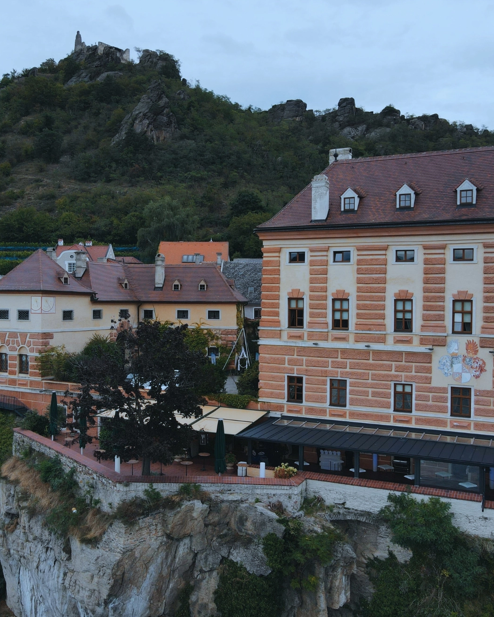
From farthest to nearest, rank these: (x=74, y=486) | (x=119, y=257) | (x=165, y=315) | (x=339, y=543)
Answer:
(x=119, y=257) → (x=165, y=315) → (x=74, y=486) → (x=339, y=543)

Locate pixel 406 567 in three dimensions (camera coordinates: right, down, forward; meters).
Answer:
(6.13, 9.96, 19.70)

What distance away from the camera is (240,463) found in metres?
22.5

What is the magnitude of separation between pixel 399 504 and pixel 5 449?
75.5ft

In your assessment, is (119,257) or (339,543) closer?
(339,543)

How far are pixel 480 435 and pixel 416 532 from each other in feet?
18.4

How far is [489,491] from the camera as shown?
2106 cm

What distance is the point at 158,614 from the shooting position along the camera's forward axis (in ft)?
67.7

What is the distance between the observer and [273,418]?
85.2 ft

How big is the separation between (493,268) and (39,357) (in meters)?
26.2

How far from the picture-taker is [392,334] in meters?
23.8

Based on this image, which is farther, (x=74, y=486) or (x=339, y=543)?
(x=74, y=486)

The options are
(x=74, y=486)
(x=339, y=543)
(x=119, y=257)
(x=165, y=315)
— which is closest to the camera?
(x=339, y=543)

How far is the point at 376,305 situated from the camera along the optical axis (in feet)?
79.1

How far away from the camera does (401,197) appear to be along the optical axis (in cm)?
2405

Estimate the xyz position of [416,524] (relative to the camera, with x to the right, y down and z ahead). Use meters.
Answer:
(6.45, 8.20, 19.42)

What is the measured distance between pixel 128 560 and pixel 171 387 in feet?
23.1

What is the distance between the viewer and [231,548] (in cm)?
2058

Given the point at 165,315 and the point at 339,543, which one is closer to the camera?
the point at 339,543

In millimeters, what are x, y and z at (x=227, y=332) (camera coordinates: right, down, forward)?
(-1405, 1764, 37466)

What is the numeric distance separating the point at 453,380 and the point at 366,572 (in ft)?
29.1

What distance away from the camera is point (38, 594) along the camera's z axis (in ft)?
79.4

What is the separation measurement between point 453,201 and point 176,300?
21.3 m
